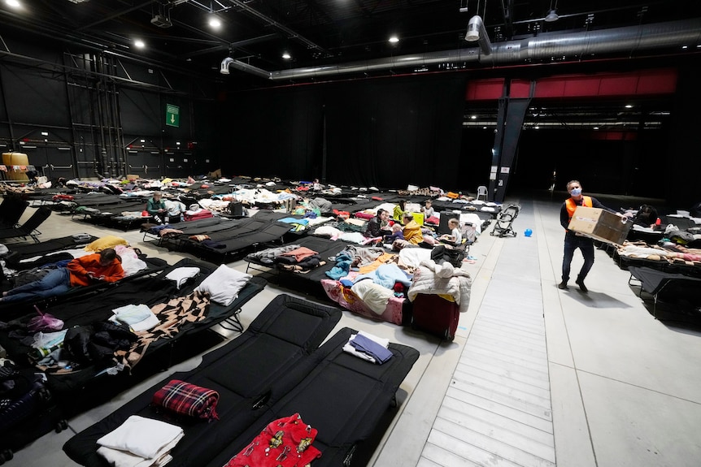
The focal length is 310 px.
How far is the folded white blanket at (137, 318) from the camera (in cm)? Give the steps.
Edge pixels: (109, 319), (151, 309)
Actual size: about 34.8 cm
Size in the image = sqrt((151 - 109)^2 + (319 - 309)^2) = 43 px
Distance = focal length * actual size / size in the image = 310 * 34.8 / 43 = 250.9 cm
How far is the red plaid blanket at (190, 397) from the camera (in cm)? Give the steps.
Edge pixels: (153, 395), (217, 413)
Actual size: about 36.8 cm
Size in the image = sqrt((217 - 153)^2 + (413 - 395)^2) = 66 px
Distance = focal length * actual size / size in the image = 310 * 36.8 / 66 = 172.8 cm
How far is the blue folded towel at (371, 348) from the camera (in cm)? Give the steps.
Edge pixels: (352, 338), (389, 359)
Actual size: about 31.2 cm
Size in the image = sqrt((389 - 352)^2 + (359 - 338)^2) = 43 px
Distance = focal length * actual size / size in the image = 310 * 31.2 / 43 = 224.9 cm
